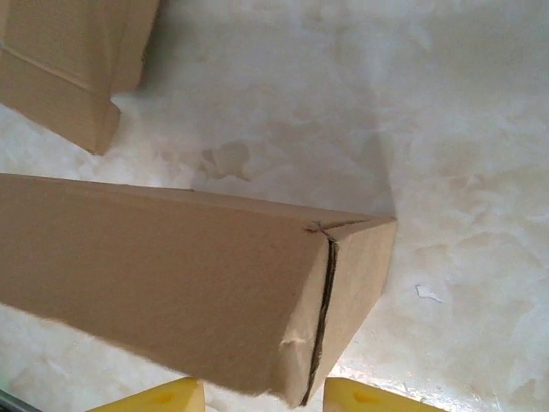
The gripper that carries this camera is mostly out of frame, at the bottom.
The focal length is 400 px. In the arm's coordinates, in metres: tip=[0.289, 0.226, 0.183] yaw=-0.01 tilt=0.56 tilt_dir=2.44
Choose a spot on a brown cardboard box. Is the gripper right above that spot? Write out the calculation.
Brown cardboard box: at (244, 293)
Spot straight below the gripper: (377, 282)
Error right in the picture: about -0.007 m
Error up in the picture: about 0.023 m (measured in the arm's xy plane; from this camera angle, the point appears below the landing spot)
Picture right, in the arm's axes = (cos(yaw), sin(yaw)) = (cos(-0.01), sin(-0.01)) = (1.000, -0.010)
Picture up, in the arm's axes = (-sin(yaw), cos(yaw)) = (0.010, 1.000)
Move = error right * picture right + error up * picture up = -0.007 * (1.000, -0.010) + 0.023 * (0.010, 1.000) = (-0.007, 0.023) m
Goal = tip + move = (0.289, 0.226) + (-0.007, 0.023) = (0.282, 0.249) m
Distance to move = sqrt((-0.007)^2 + 0.023^2) = 0.024 m
Lined up (within 0.02 m)? 0.024 >= 0.02, so no
